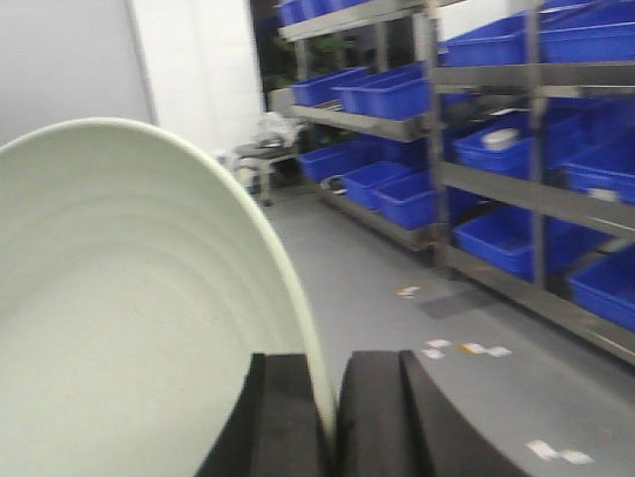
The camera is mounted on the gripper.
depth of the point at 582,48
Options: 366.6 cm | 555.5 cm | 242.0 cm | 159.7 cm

159.7 cm

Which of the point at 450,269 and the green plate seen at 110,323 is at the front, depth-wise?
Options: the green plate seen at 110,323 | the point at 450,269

the green plate seen at 110,323

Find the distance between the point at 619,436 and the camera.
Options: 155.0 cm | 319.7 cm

155.0 cm

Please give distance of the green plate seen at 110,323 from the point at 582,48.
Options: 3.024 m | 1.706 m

1.706 m

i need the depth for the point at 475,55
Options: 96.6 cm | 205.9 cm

205.9 cm

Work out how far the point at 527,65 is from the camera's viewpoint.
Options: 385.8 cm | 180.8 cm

180.8 cm

